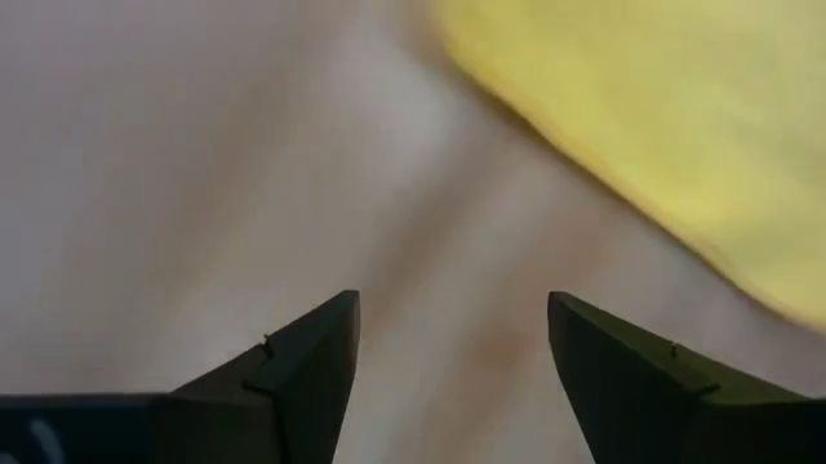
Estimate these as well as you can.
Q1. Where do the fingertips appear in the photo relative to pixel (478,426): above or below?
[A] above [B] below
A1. A

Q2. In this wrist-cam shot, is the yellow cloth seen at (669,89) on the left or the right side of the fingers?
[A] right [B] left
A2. A

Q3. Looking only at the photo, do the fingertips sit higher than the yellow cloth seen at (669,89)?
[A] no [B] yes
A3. A

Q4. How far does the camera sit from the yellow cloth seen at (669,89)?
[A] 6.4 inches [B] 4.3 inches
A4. A

